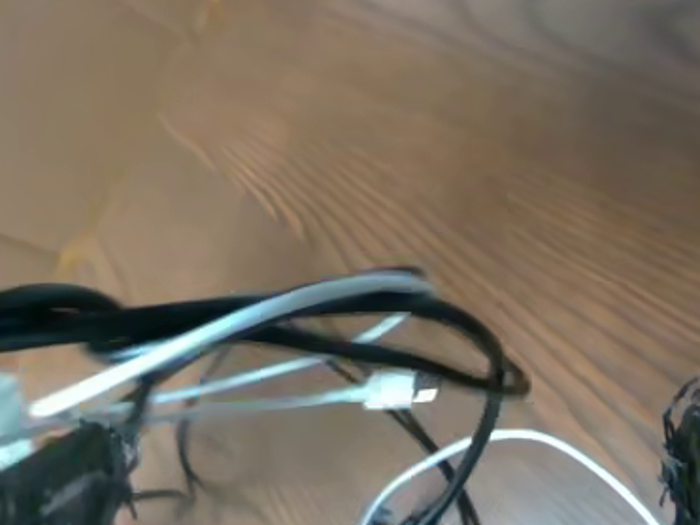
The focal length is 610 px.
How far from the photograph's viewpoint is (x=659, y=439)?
0.947 ft

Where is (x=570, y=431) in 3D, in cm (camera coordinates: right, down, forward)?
(11.8, 9.0, 32.1)

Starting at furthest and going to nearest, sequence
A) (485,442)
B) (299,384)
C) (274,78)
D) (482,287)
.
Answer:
(274,78)
(299,384)
(482,287)
(485,442)

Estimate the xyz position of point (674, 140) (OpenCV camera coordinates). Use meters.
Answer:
(0.182, -0.068, 0.332)

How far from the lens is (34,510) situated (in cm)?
8.1

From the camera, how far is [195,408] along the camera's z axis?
1.900 ft

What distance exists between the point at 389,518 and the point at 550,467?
0.115 m

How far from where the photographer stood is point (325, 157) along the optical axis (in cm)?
56.9

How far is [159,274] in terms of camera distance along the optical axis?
0.730 meters

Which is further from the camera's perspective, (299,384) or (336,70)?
(336,70)

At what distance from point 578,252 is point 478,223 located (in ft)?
0.260

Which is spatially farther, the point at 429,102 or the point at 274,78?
the point at 274,78

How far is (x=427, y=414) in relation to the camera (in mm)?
391

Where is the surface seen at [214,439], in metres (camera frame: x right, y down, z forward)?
(-0.118, 0.155, 0.544)

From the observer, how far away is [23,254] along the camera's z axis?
36.87 inches

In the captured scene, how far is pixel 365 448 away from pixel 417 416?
49 mm

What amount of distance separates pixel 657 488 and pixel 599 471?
29mm

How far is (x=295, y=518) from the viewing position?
0.442 metres

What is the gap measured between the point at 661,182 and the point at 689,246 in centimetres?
4.3

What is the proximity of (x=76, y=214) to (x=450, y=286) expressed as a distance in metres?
0.727

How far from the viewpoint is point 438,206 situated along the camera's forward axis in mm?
446

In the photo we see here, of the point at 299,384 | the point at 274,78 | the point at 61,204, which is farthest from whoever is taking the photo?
the point at 61,204

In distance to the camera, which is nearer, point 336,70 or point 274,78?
point 336,70
